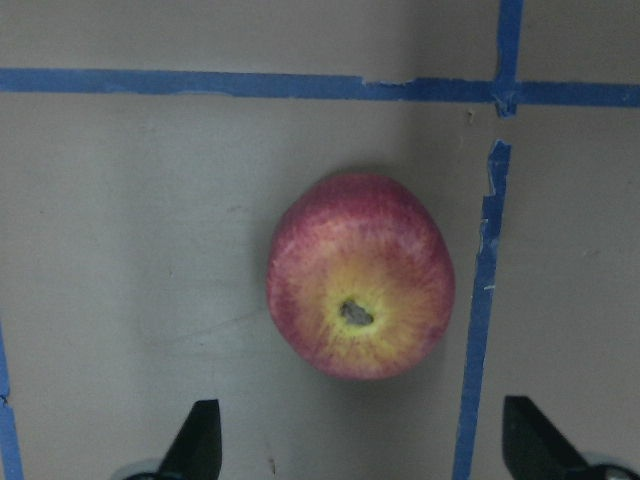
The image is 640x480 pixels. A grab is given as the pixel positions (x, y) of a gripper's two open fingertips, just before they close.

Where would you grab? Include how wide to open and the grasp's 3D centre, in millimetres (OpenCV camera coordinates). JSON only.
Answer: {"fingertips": [[252, 299], [462, 238]], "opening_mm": 90, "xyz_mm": [14, 11, 191]}

